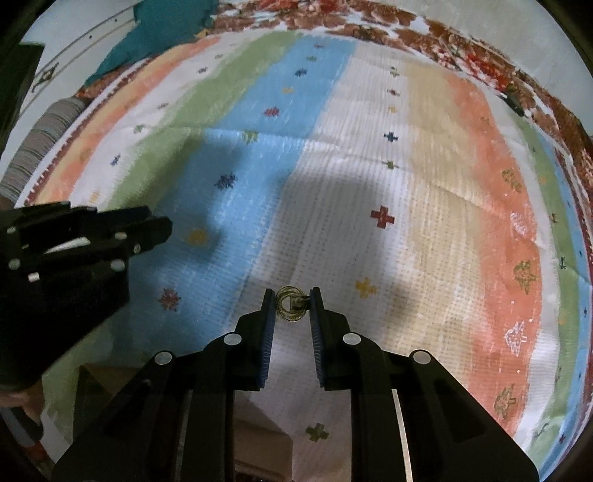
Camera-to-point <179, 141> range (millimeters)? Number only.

226

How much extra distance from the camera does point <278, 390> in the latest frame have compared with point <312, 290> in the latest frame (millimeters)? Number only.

23

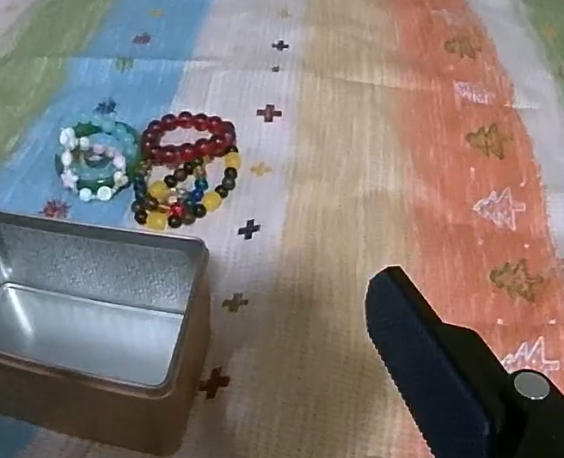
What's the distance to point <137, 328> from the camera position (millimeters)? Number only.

298

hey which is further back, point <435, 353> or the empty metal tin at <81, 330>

empty metal tin at <81, 330>

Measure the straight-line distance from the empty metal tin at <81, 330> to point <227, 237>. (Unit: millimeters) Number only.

113

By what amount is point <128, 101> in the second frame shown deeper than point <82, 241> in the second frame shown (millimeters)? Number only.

160

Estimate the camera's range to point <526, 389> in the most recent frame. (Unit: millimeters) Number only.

80

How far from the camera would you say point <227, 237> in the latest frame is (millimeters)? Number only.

350

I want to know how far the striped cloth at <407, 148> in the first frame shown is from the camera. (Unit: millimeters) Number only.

208

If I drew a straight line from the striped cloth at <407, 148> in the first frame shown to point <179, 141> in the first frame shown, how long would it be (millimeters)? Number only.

259

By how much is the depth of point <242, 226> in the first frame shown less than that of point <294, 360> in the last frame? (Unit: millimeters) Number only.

113

